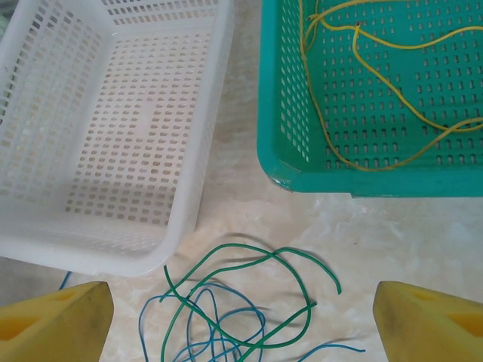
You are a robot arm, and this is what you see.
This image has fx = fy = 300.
The TCP must translate sideways to align with the white basket located at [111, 83], by 177 mm to the left.
For the arm to point straight at the white basket located at [111, 83], its up/down shift in the gripper's own frame is 21 mm up.
The lateral offset of the teal basket located at [374, 131] from the gripper fingertips is 134 mm to the right.
